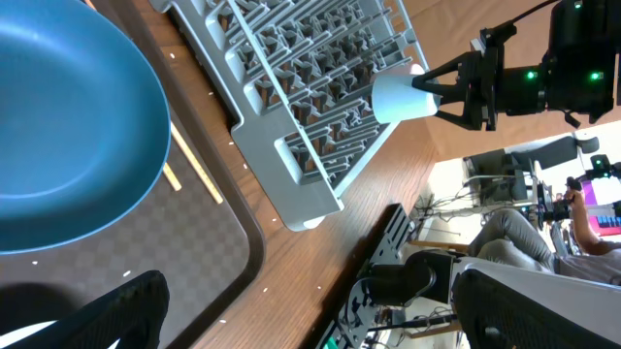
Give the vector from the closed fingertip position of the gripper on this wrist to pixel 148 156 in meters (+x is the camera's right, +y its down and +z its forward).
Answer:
(-0.147, -0.050, 0.188)

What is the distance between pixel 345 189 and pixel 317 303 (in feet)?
0.650

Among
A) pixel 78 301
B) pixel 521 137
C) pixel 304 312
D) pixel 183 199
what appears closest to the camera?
pixel 78 301

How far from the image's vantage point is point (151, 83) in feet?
0.937

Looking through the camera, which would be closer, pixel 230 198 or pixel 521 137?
pixel 230 198

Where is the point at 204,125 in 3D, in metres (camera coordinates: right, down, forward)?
(-0.127, -0.058, 0.369)

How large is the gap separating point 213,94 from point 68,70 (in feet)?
0.490

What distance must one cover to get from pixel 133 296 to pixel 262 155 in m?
0.318

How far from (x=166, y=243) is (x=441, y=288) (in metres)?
0.345

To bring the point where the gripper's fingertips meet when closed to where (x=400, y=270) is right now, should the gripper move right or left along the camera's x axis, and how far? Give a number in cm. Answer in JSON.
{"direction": "right", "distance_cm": 13.0}

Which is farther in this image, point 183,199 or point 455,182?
point 455,182

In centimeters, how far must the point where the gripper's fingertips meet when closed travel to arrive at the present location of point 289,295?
34.8

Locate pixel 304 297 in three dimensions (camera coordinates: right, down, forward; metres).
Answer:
(-0.012, 0.169, 0.437)

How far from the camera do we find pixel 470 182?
314.7 cm

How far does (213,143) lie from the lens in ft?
1.187

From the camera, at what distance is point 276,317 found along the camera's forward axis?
1.296ft

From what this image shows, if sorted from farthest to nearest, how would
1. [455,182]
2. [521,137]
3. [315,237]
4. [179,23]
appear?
[455,182] → [521,137] → [315,237] → [179,23]

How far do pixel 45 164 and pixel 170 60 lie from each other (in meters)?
0.169

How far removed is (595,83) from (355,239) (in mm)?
379

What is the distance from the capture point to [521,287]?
0.366 m

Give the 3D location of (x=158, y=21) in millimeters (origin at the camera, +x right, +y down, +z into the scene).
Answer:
(-174, -174, 354)

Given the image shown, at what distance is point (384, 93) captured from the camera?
0.466 metres

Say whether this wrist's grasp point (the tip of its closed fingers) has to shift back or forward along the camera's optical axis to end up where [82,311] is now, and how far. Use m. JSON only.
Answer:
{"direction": "back", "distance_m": 0.029}

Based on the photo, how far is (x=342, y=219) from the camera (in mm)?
533

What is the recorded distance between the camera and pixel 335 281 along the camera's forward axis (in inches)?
19.32

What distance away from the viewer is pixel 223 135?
390mm

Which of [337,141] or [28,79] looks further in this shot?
[337,141]
